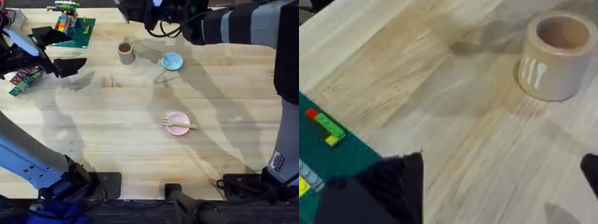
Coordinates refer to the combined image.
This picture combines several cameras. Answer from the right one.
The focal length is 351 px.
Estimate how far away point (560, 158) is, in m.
0.293
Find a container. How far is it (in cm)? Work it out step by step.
Position in the image: (559, 54)
Opposite edges: (534, 96), (573, 12)
Size in pixels = √((573 − 534)² + (96 − 12)²) = 93 px
Physical size ≈ 7.9 cm
Depth = focal length × physical size ÷ size in pixels = 351 × 7.9 ÷ 93 = 29.8 cm
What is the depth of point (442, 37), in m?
0.389
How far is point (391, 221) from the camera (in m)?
0.134
